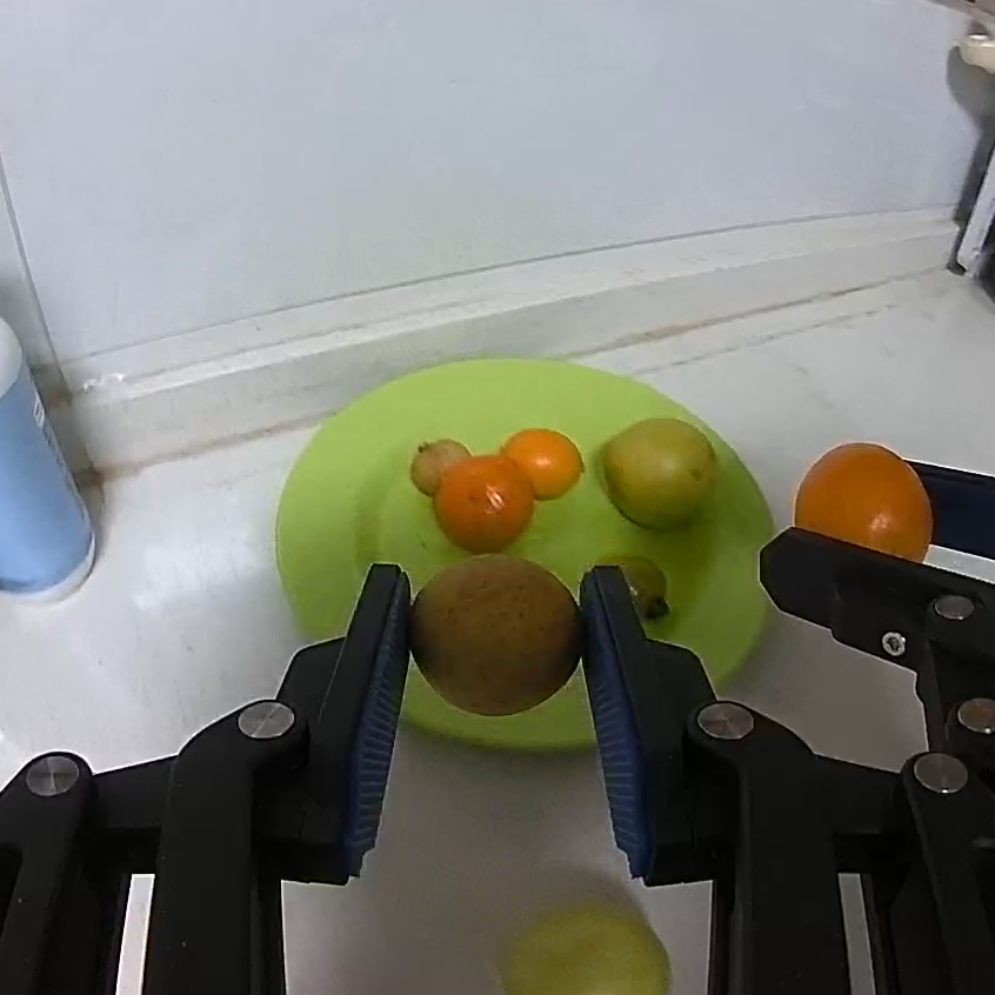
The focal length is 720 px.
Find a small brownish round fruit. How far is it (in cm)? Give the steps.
Pixel: (492, 625)
Opposite edges: (424, 673), (568, 594)
Size in pixels = sqrt((568 - 424)^2 + (673 - 594)^2) = 164 px
Actual size: about 2.6 cm
Distance = focal length * actual size / size in pixels = 720 * 2.6 / 164 = 11.4 cm
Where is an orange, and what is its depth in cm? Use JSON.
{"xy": [857, 493], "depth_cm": 13.4}
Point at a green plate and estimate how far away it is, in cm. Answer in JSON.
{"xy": [355, 514], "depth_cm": 31.4}
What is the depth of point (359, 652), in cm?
9.4
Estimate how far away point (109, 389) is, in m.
0.322
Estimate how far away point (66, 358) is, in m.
0.307
